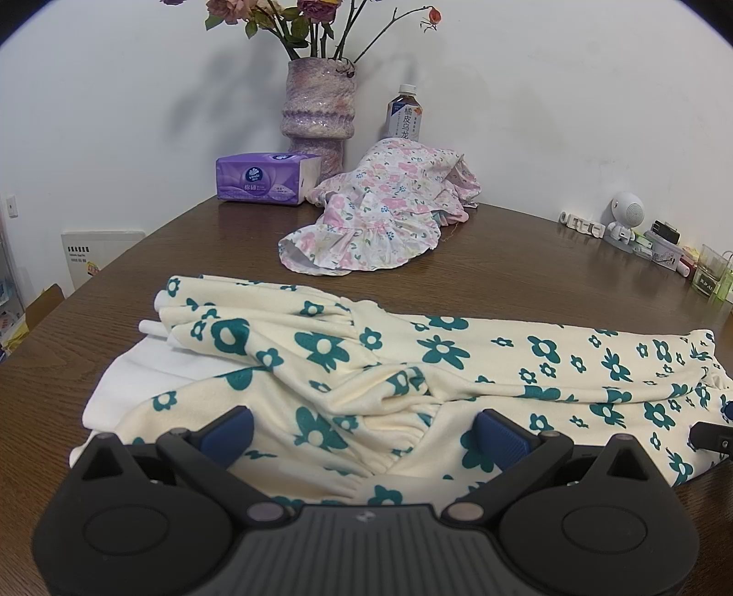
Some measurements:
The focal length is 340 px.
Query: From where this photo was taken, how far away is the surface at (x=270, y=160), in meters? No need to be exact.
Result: Its depth is about 0.41 m.
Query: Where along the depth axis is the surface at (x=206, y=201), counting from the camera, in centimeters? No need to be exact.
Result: About 46 cm from the camera.
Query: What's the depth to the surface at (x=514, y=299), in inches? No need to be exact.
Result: The depth is 12 in.
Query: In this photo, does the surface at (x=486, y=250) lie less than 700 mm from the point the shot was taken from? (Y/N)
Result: Y
